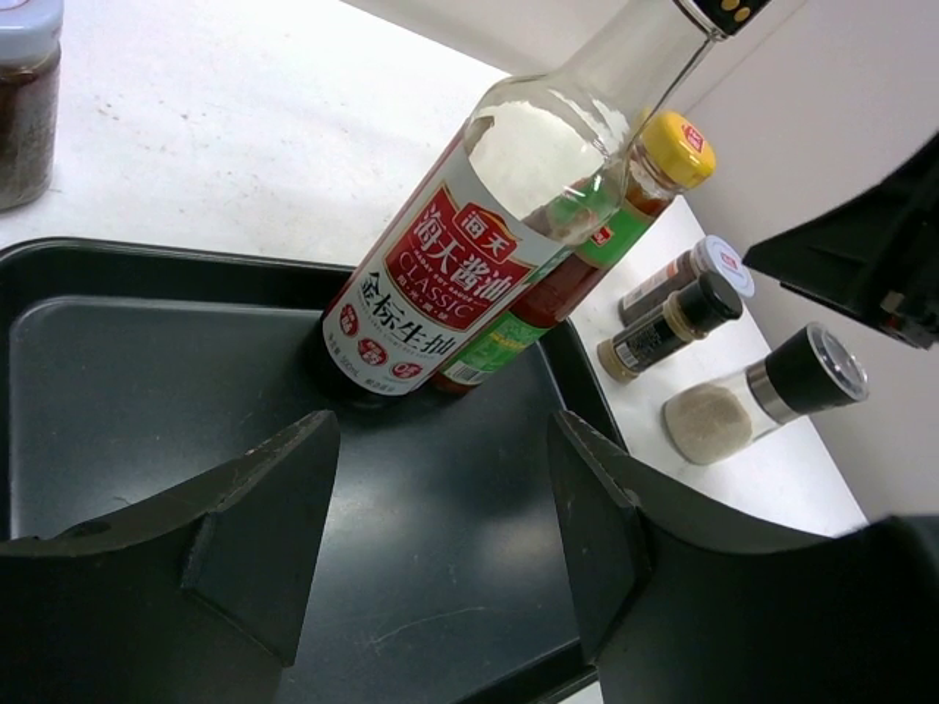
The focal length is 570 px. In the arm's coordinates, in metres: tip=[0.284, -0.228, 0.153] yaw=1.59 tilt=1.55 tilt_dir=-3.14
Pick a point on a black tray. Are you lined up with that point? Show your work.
Black tray: at (154, 360)
Where the gripper would land if it went straight down: (262, 567)
Gap right in the picture ≈ -0.068 m
Gap up in the picture ≈ 0.080 m
Picture right, in the arm's axes = (cos(yaw), sin(yaw)) = (cos(1.59), sin(1.59)) = (-0.019, 1.000)
Picture up, in the arm's axes = (-sin(yaw), cos(yaw)) = (-1.000, -0.019)
Move = gap right × picture right + gap up × picture up = -0.068 × (-0.019, 1.000) + 0.080 × (-1.000, -0.019) = (-0.079, -0.070) m
Target = tip + move = (0.284, -0.228) + (-0.079, -0.070) = (0.205, -0.298) m
Distance to move = √((-0.079)² + (-0.070)²) = 0.106 m
Lined up (within 0.02 m)? 0.106 ≥ 0.02, so no
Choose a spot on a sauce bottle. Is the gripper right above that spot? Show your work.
Sauce bottle: at (669, 154)
Where the gripper would land if it went straight down: (262, 567)
Gap right in the picture ≈ 0.073 m
Gap up in the picture ≈ 0.125 m
Picture right, in the arm's axes = (cos(yaw), sin(yaw)) = (cos(1.59), sin(1.59)) = (-0.019, 1.000)
Picture up, in the arm's axes = (-sin(yaw), cos(yaw)) = (-1.000, -0.019)
Move = gap right × picture right + gap up × picture up = 0.073 × (-0.019, 1.000) + 0.125 × (-1.000, -0.019) = (-0.126, 0.071) m
Target = tip + move = (0.284, -0.228) + (-0.126, 0.071) = (0.158, -0.157) m
Distance to move = √((-0.126)² + 0.071²) = 0.145 m
Lined up (within 0.02 m)? 0.145 ≥ 0.02, so no
